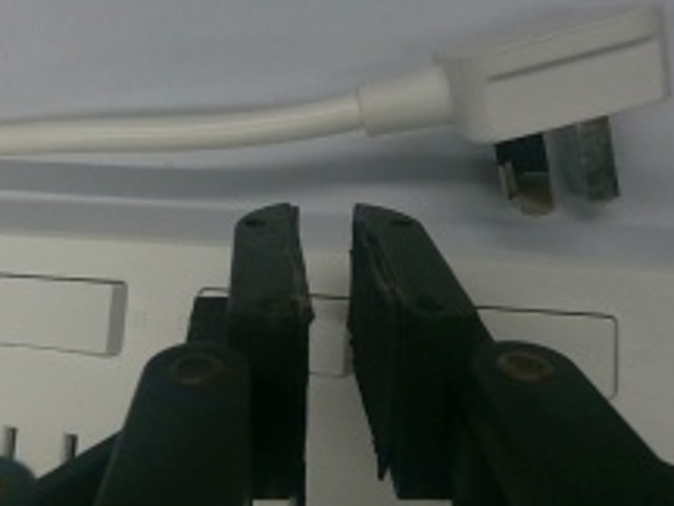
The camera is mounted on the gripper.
(1) Taking 20 centimetres as the threshold, is the point at <625, 373> beyond it from the camera? Return a boolean.
Solution: false
(2) So how far away from us is the white plug at pixel <553, 73> in this picture? A rough figure will do.
Solution: 11 centimetres
(3) distance the point at <7, 14> and the point at <569, 179>
A rough figure will do.
Solution: 14 centimetres
